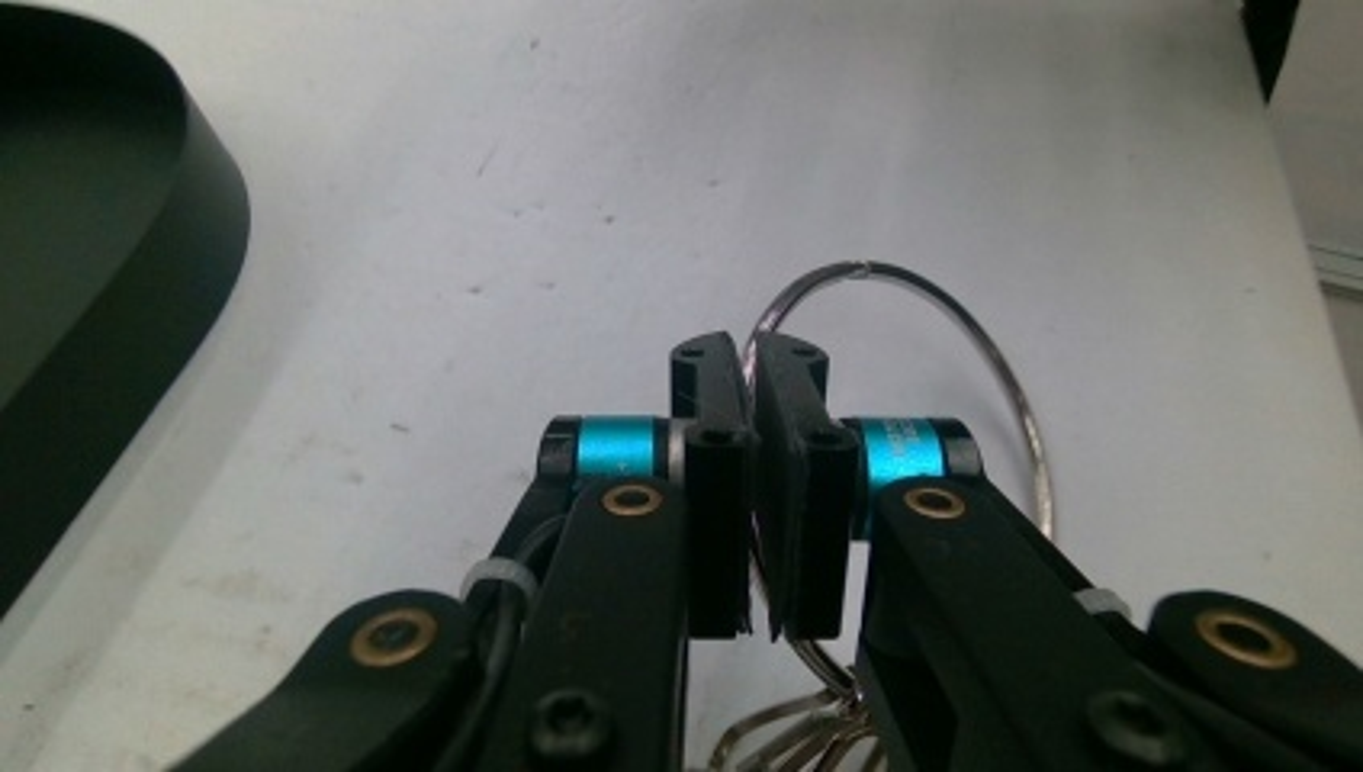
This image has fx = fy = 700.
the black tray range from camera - 194 mm
